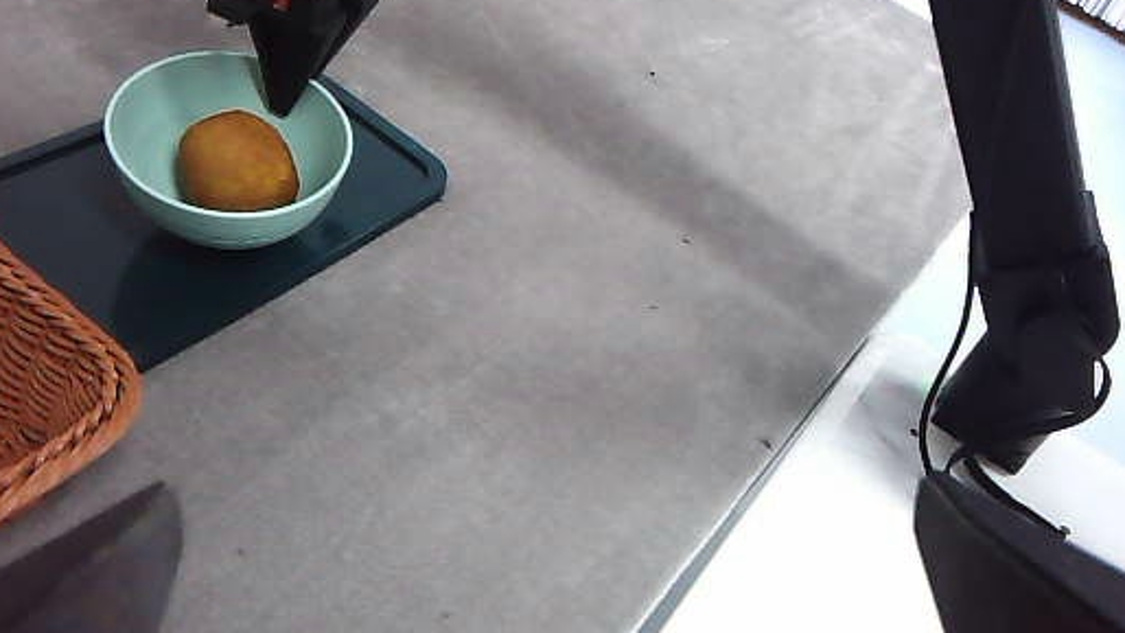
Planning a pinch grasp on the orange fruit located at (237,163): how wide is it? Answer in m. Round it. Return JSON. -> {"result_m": 0.06}
